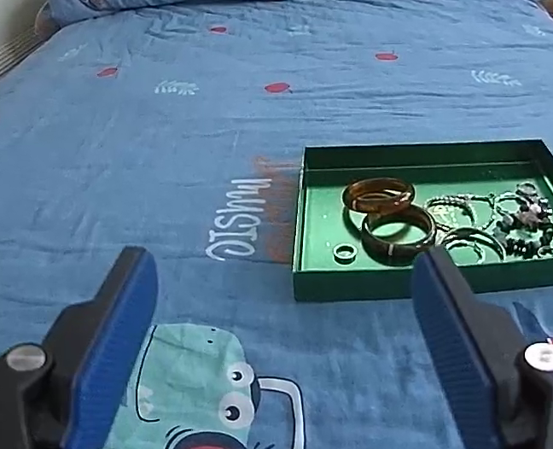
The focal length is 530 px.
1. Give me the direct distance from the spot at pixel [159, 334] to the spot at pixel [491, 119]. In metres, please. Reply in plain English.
Taking depth into account, the spot at pixel [159, 334] and the spot at pixel [491, 119] are 0.56 m apart.
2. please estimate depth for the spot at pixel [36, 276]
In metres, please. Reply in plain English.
The distance from the camera to the spot at pixel [36, 276] is 0.51 m.
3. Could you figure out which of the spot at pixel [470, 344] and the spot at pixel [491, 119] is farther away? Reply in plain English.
Of the spot at pixel [470, 344] and the spot at pixel [491, 119], the one sitting further away is the spot at pixel [491, 119].
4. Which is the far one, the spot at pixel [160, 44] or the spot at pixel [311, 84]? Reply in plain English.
Depth comparison of the spot at pixel [160, 44] and the spot at pixel [311, 84]: the farther is the spot at pixel [160, 44].
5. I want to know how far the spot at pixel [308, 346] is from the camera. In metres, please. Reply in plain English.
The distance from the camera to the spot at pixel [308, 346] is 0.42 m.
